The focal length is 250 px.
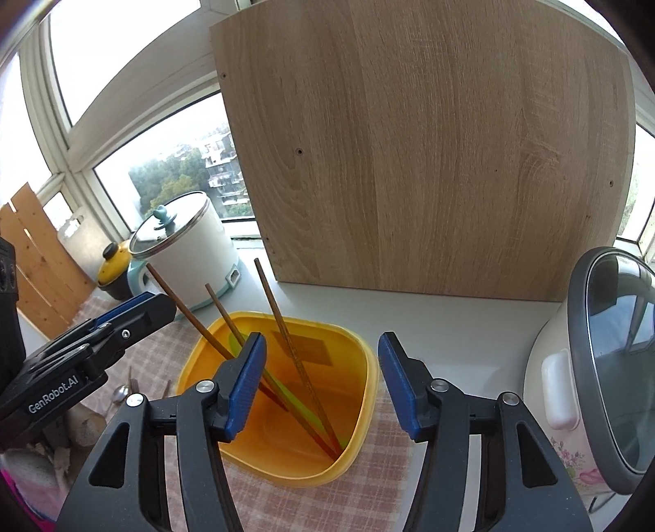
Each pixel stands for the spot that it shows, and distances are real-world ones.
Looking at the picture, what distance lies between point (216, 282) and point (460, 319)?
15.01 inches

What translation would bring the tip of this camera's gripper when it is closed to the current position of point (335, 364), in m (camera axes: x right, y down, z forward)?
(0.010, 0.048, 0.091)

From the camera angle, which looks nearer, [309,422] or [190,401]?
[190,401]

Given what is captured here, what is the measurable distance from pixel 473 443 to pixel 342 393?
6.59 inches

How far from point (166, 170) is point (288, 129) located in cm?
40.9

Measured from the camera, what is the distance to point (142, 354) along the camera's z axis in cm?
35.9

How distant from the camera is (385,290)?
364 mm

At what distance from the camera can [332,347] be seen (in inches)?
7.72

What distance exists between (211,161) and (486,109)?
478 mm

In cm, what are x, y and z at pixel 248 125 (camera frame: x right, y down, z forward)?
(-9.1, -17.9, 25.9)

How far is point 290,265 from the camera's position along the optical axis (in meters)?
0.39

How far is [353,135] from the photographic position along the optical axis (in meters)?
0.24

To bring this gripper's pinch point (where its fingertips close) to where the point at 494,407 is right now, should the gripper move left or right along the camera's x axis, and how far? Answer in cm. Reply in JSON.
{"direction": "right", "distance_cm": 5.9}

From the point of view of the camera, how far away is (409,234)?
292mm

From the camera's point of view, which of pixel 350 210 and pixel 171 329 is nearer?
pixel 350 210

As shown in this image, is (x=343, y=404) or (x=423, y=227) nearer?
(x=343, y=404)

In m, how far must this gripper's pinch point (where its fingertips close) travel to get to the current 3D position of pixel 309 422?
0.14

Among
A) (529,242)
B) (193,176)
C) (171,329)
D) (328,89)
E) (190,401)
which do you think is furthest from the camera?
(193,176)

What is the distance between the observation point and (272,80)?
21.6 cm

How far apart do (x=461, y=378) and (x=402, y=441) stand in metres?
0.10

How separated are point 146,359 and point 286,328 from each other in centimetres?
34.3

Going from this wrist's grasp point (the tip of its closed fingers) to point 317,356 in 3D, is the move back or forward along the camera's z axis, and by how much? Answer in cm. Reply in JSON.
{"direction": "forward", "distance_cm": 8.9}

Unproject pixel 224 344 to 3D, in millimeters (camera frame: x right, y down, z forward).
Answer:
(-87, 64, 204)

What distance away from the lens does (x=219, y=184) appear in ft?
1.59

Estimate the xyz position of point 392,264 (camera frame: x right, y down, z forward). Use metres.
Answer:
(0.093, -0.010, 0.330)

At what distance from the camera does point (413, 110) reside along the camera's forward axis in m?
0.20

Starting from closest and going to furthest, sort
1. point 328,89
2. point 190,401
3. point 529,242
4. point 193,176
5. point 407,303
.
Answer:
point 190,401, point 328,89, point 529,242, point 407,303, point 193,176
